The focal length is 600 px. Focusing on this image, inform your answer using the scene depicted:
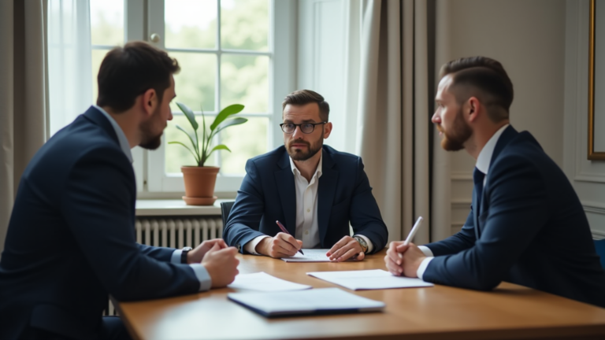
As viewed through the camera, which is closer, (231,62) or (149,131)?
(149,131)

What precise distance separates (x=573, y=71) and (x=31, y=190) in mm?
3148

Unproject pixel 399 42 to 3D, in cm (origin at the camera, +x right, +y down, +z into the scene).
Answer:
(54, -71, 336)

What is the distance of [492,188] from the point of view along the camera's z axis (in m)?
1.72

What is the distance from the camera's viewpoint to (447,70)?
1.98 m

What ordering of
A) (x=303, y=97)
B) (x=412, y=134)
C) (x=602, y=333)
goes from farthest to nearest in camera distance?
(x=412, y=134) → (x=303, y=97) → (x=602, y=333)

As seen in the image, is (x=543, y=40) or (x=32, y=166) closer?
(x=32, y=166)

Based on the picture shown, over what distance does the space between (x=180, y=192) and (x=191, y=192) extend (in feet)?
0.99

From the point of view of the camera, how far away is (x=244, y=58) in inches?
150

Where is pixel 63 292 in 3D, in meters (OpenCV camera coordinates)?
(-0.59, 0.30, 1.48)

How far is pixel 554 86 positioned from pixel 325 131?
64.4 inches

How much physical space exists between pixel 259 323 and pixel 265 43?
113 inches

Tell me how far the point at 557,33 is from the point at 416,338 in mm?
3016

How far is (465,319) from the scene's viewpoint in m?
1.31

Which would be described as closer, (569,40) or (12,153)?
(12,153)

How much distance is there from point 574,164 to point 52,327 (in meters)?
3.05

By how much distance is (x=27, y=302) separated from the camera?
4.74ft

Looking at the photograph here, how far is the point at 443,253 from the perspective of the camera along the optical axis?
2.09 meters

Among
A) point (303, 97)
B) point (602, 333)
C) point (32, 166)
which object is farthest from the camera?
point (303, 97)

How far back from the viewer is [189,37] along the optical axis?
370 cm

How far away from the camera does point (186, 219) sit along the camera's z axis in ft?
11.2

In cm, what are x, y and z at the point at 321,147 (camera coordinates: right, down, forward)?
(9, -10, 282)

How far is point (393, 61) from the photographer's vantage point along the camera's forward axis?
333 centimetres
